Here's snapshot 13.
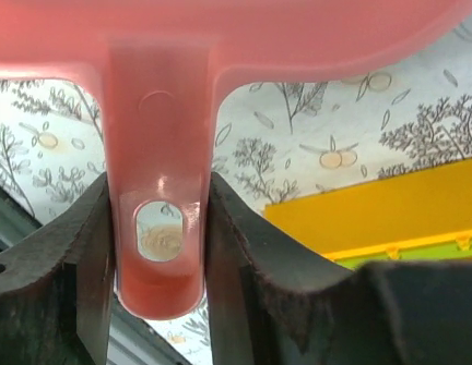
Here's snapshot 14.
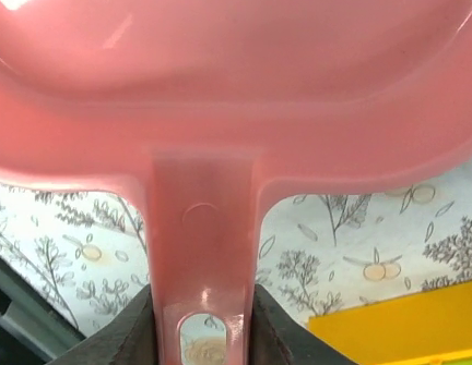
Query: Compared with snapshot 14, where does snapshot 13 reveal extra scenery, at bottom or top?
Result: bottom
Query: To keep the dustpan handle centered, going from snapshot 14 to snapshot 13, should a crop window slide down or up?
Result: up
